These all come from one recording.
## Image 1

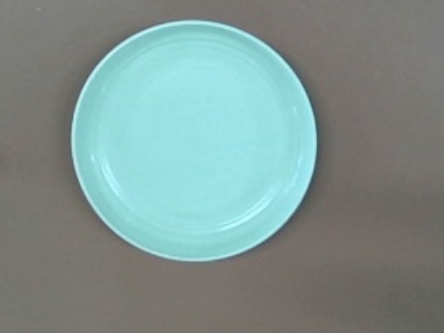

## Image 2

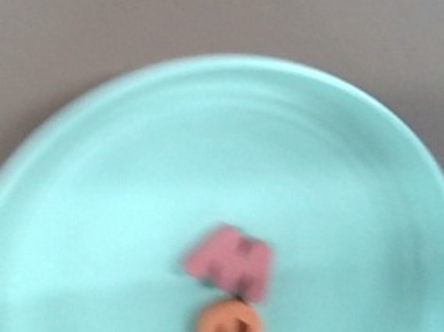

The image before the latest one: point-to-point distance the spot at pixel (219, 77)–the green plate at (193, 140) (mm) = 58
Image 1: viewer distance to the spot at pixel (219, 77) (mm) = 519
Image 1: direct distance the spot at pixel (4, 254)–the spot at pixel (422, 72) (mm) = 395
